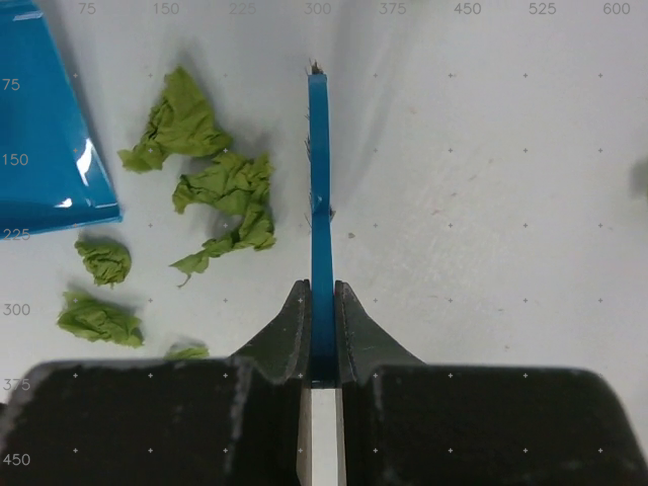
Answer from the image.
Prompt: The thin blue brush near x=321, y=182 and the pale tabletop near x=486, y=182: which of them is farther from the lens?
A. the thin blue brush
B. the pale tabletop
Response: B.

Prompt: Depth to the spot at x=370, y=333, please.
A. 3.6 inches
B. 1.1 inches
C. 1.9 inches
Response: A.

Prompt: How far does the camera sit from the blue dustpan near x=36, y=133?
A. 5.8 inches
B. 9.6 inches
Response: B.

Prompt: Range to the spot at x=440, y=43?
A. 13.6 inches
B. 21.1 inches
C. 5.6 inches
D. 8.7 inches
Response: D.

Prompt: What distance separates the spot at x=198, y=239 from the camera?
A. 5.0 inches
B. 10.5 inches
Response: B.

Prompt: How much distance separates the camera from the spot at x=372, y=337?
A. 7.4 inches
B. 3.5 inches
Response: B.

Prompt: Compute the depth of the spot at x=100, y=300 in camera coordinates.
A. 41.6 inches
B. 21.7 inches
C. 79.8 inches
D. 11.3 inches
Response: D.

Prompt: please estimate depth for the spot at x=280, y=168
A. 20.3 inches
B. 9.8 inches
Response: B.

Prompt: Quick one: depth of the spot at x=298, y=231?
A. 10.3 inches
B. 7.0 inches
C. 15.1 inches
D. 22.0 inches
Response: A.

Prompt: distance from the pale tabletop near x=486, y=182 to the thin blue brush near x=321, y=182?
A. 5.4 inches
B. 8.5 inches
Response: A.

